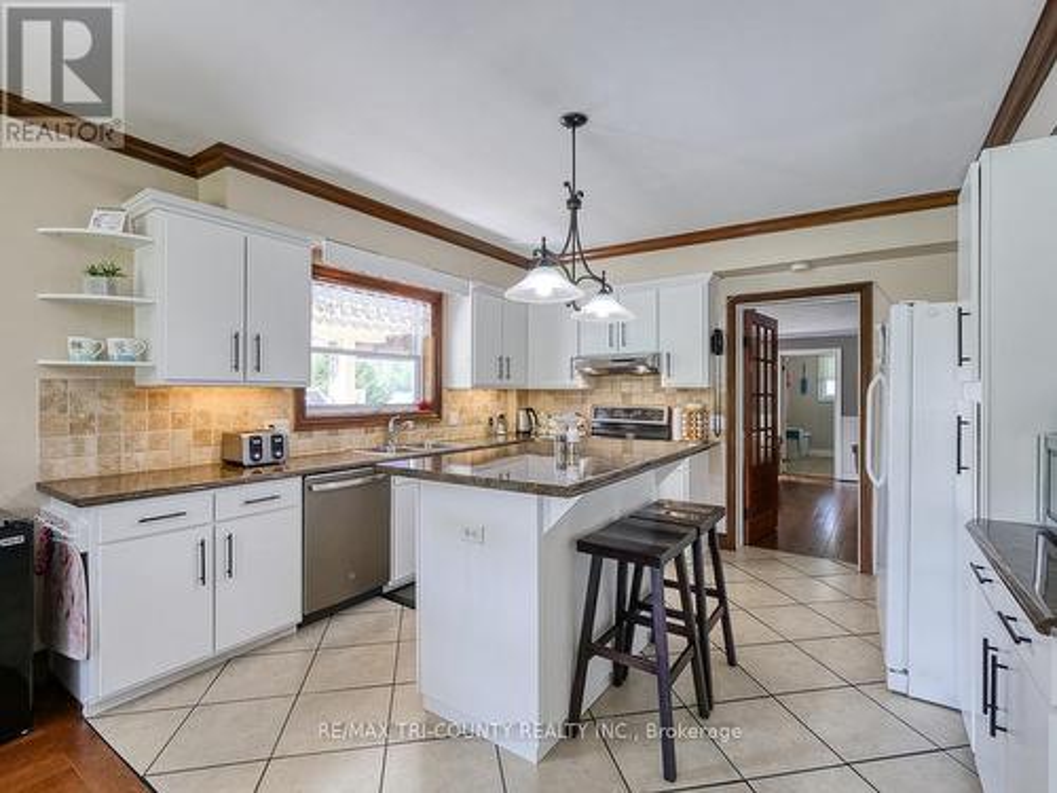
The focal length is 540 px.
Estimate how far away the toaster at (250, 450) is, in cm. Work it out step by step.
Endpoints: (220, 451), (287, 445)
Real size ≈ 36.5 cm
Apparent size = √((287 − 220)² + (451 − 445)²) = 67 px
Depth = focal length × real size / apparent size = 540 × 36.5 / 67 = 294.2 cm
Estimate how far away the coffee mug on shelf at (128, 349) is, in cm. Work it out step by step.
Endpoints: (105, 349), (146, 349)
Real size ≈ 19.4 cm
Apparent size = 146 − 105 = 41 px
Depth = focal length × real size / apparent size = 540 × 19.4 / 41 = 255.5 cm
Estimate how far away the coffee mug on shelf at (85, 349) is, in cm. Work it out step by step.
Endpoints: (66, 349), (104, 349)
Real size ≈ 17.4 cm
Apparent size = 104 − 66 = 38 px
Depth = focal length × real size / apparent size = 540 × 17.4 / 38 = 247.3 cm
